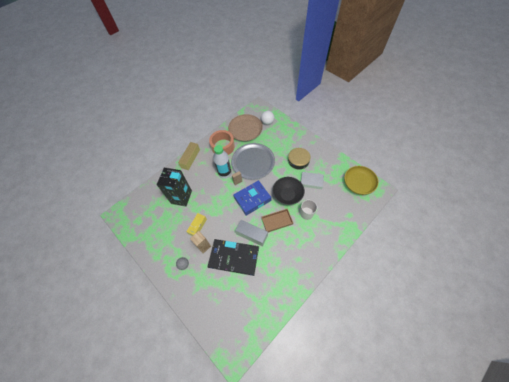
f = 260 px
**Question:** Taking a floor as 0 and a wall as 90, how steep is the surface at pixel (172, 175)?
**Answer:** Approximately 0°

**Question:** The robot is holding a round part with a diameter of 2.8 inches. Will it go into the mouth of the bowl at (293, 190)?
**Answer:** Yep

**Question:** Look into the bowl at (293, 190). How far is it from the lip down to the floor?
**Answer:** Approximately 1.1 inches

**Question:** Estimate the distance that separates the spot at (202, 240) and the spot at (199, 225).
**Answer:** Approximately 4.0 inches

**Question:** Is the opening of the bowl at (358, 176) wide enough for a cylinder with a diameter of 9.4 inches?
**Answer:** Nope

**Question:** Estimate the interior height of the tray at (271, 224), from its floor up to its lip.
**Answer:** Approximately 0.6 inches

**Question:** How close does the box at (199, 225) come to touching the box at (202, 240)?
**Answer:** Approximately 1.0 inches

